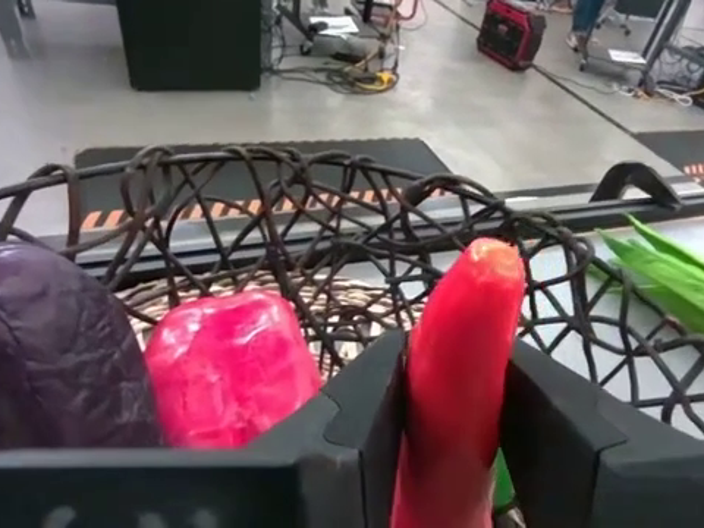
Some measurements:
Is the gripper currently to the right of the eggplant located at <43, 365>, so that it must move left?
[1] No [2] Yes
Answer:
2
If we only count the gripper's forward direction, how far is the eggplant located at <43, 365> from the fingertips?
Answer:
0.6 centimeters
